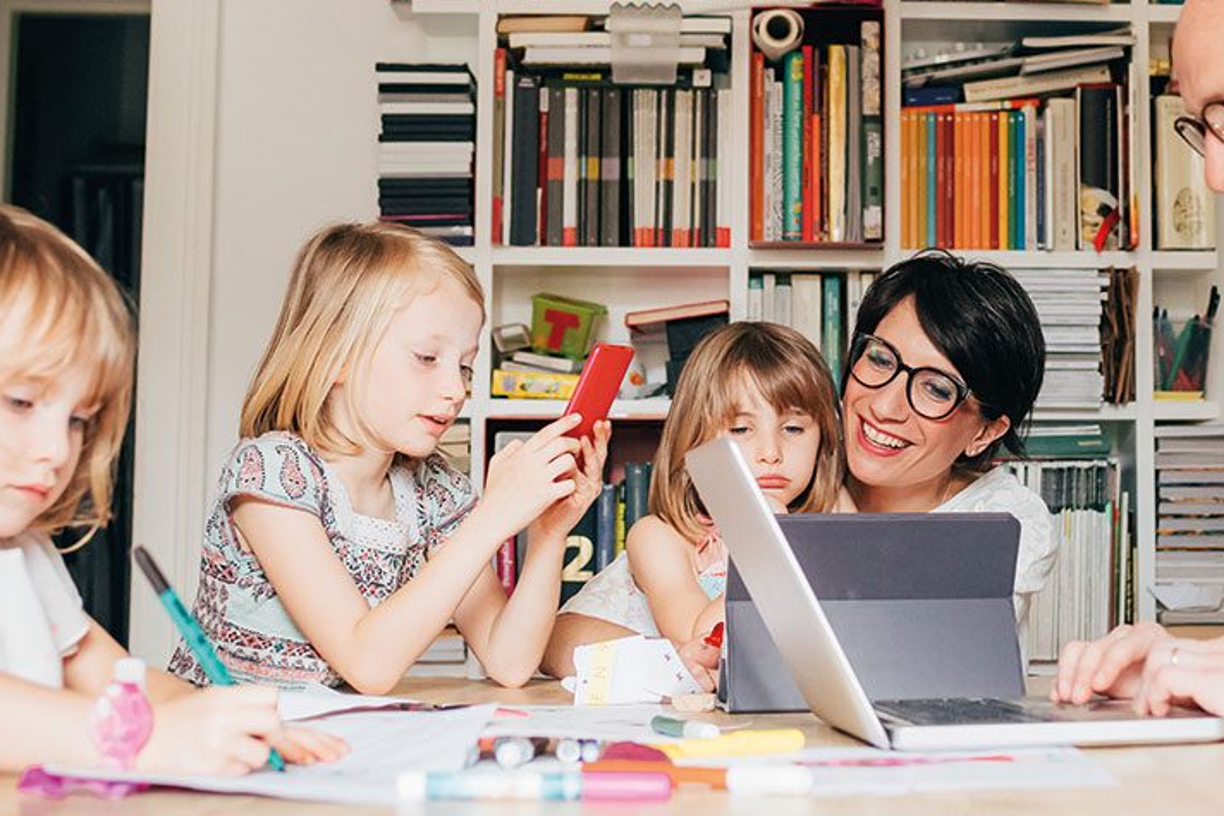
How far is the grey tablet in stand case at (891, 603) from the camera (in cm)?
146.3
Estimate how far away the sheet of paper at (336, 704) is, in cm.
141.4
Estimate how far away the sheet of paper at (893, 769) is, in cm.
105.5
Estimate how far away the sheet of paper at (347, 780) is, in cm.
108.7
